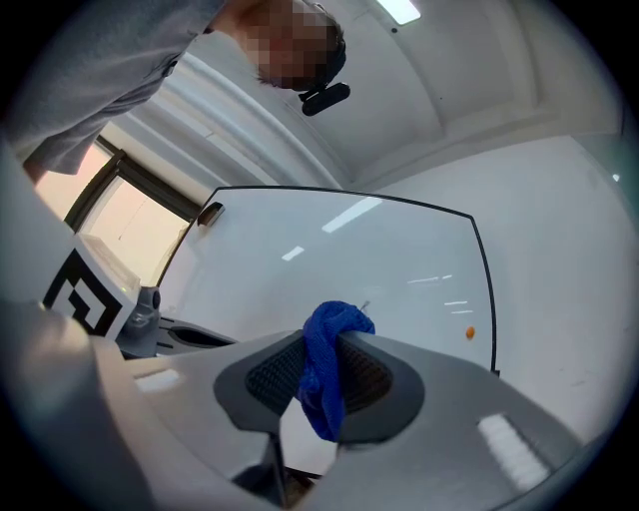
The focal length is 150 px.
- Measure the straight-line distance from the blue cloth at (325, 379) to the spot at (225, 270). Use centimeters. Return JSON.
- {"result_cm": 47.2}
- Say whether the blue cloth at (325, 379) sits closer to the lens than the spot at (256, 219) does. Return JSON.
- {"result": true}
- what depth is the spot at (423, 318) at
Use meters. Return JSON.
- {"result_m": 0.333}
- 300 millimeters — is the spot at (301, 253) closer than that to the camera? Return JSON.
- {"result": false}
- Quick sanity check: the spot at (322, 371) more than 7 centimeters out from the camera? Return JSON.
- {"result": true}
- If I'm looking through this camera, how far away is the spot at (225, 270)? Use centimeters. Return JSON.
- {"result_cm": 44.8}
